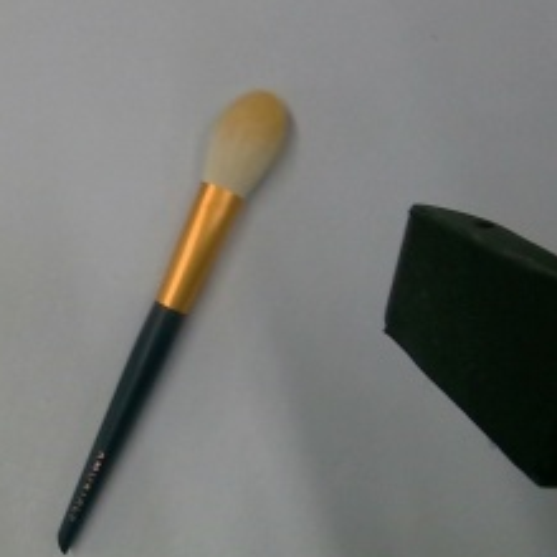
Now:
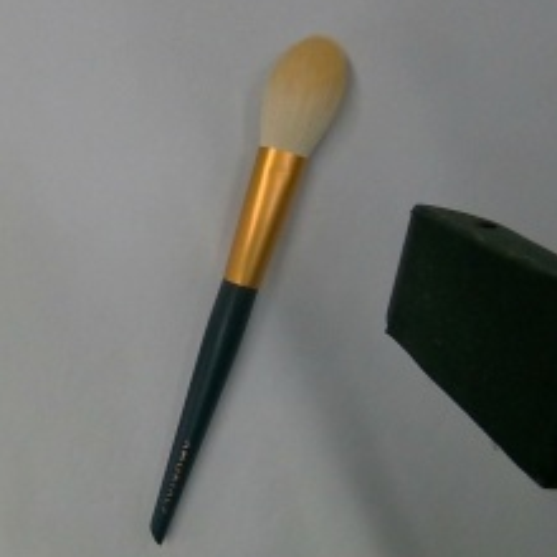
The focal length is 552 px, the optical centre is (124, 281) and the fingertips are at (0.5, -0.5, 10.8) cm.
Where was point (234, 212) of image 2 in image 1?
[173, 240]
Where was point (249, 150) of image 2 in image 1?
[195, 186]
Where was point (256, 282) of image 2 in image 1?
[184, 306]
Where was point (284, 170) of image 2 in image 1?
[222, 206]
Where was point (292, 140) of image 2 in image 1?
[230, 180]
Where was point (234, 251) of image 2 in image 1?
[167, 276]
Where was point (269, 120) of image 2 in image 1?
[213, 159]
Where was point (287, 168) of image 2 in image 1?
[225, 204]
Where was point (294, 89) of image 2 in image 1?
[235, 134]
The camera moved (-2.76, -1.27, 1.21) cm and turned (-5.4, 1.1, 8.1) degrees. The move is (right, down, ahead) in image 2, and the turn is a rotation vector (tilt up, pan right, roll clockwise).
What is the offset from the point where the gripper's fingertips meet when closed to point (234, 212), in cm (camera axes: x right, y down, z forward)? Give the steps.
Match in image 1: (173, 240)
Lens distortion: small
Corrected for the turn = (173, 240) rotated by (5.4, -1.1, -8.1) degrees = (153, 182)
Shift in x = 153 - 234 = -81 px
Pixels from centre = 153 - 124 = 29 px
Depth = (focal length * move right - pixels from centre * move ahead) / shift = (552 * (-2.76) - 29 * 1.21) / (-81) = (-1523.52 - 35.09) / (-81) = -1558.61 / (-81) = 19.2 cm
Right of the camera = (x - centre x) * depth / focal length = (234 - 124) * 19.2 / 552 = 3.8 cm
Down from the camera = (y - centre y) * depth / focal length = (212 - 281) * 19.2 / 552 = -2.4 cm
From the fingertips = (right, down, depth) - fingertips = (3.8, -2.4, 19.2) - (0.5, -0.5, 10.8) = (3.3, -1.9, 8.4) cm
Would the fingertips close on that exact spot? no
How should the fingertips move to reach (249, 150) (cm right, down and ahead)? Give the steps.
Match in image 1: (195, 186)
Lens distortion: small
Corrected for the turn = (195, 186) rotated by (5.4, -1.1, -8.1) degrees = (168, 123)
Shift in x = 168 - 249 = -81 px
Pixels from centre = 168 - 124 = 44 px
Depth = (focal length * move right - pixels from centre * move ahead) / shift = (552 * (-2.76) - 44 * 1.21) / (-81) = (-1523.52 - 53.24) / (-81) = -1576.76 / (-81) = 19.5 cm
Right of the camera = (x - centre x) * depth / focal length = (249 - 124) * 19.5 / 552 = 4.4 cm
Down from the camera = (y - centre y) * depth / focal length = (150 - 281) * 19.5 / 552 = -4.6 cm
From the fingertips = (right, down, depth) - fingertips = (4.4, -4.6, 19.5) - (0.5, -0.5, 10.8) = (3.9, -4.1, 8.7) cm
Would the fingertips close on that exact spot? no
